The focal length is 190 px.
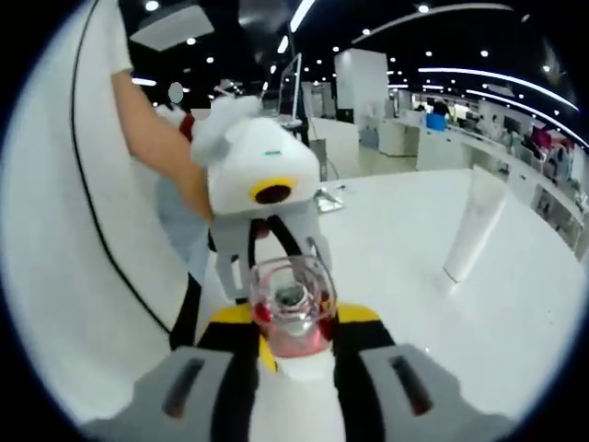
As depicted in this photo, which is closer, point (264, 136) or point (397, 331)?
point (264, 136)

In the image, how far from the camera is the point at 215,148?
0.10 m

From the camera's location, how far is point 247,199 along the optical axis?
0.11 metres

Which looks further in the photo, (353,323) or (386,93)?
(386,93)

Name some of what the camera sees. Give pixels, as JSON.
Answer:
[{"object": "white tube", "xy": [471, 235]}]

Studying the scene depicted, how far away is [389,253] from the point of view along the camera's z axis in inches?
12.14

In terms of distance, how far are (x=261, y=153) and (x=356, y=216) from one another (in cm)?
35.9

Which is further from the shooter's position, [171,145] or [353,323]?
[171,145]

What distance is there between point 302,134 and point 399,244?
0.64 metres

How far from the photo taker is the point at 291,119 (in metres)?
0.59

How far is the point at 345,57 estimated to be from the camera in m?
3.16

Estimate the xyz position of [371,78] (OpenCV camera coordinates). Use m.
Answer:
(1.725, -3.215, 3.293)

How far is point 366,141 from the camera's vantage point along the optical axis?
3.87 m

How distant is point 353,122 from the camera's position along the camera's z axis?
12.867 feet

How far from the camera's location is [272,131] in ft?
0.34

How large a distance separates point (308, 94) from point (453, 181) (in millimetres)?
5174

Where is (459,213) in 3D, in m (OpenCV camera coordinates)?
(0.443, -0.017, 0.382)

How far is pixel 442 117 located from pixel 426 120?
27.1 centimetres
